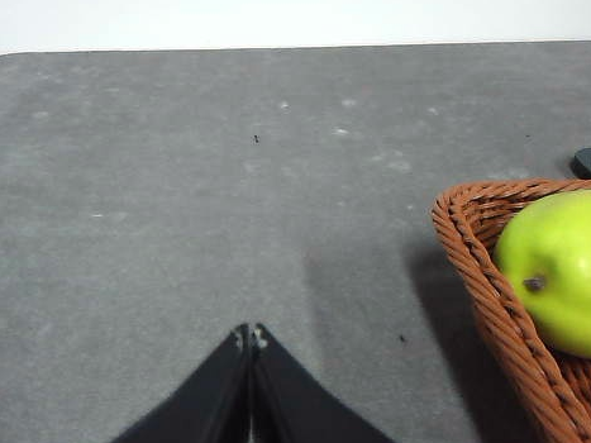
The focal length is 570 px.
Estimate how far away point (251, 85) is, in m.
0.615
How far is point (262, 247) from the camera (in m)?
0.364
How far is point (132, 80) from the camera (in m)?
0.634
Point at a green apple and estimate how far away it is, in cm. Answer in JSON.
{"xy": [581, 271], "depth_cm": 22.6}
